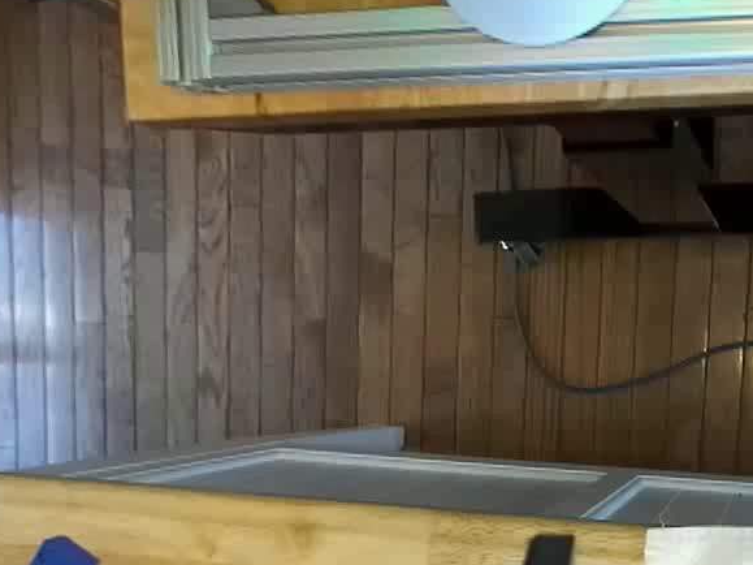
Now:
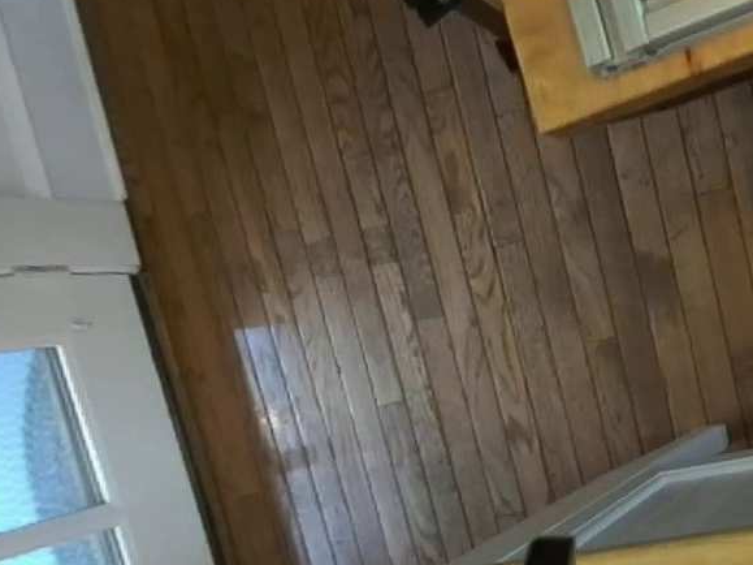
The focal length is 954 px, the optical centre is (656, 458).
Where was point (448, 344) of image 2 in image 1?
[161, 282]
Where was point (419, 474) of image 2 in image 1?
[99, 399]
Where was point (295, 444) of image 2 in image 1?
out of view
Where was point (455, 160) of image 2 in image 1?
hidden
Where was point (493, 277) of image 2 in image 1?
[222, 232]
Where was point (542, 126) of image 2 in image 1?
[133, 116]
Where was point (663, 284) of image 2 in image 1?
[379, 285]
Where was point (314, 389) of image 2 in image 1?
[12, 288]
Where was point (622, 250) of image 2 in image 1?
[348, 243]
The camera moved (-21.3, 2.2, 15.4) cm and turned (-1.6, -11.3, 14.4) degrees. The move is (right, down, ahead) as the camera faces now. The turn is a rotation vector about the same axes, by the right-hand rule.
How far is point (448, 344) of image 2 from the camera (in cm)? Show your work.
In image 1: (161, 282)
Lens distortion: small
With the camera's turn undone = (161, 282) rotated by (1.6, 11.3, -14.4) degrees = (349, 366)
Shift in x = 349 − 448 = -99 px
Pixels from centre = 349 − 656 = -307 px
Depth = (focal length × move right − pixels from centre × move ahead) ÷ shift = (954 × (-21.3) − (-307) × 15.4) ÷ (-99) = (-20320.2 − (-4727.8)) ÷ (-99) = -15592.4 ÷ (-99) = 157.5 cm
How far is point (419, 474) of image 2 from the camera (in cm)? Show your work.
In image 1: (99, 399)
Lens distortion: small
With the camera's turn undone = (99, 399) rotated by (1.6, 11.3, -14.4) degrees = (326, 485)
Shift in x = 326 − 419 = -93 px
Pixels from centre = 326 − 656 = -330 px
Depth = (focal length × move right − pixels from centre × move ahead) ÷ shift = (954 × (-21.3) − (-330) × 15.4) ÷ (-93) = (-20320.2 − (-5082)) ÷ (-93) = -15238.2 ÷ (-93) = 163.9 cm
